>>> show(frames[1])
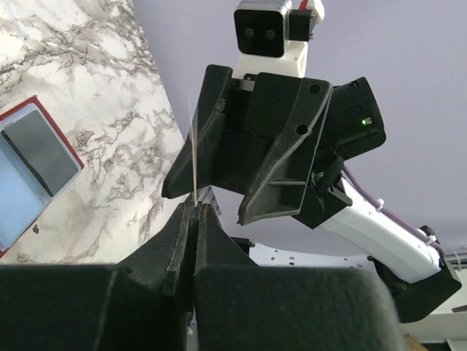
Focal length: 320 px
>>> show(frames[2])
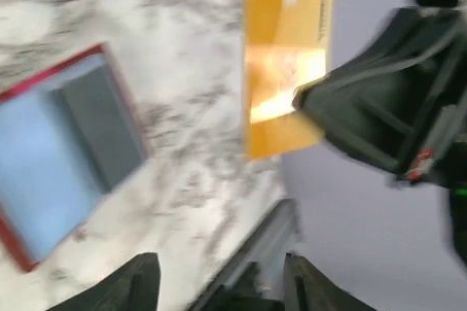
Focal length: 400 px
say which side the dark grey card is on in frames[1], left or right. Left.
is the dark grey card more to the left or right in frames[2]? Left.
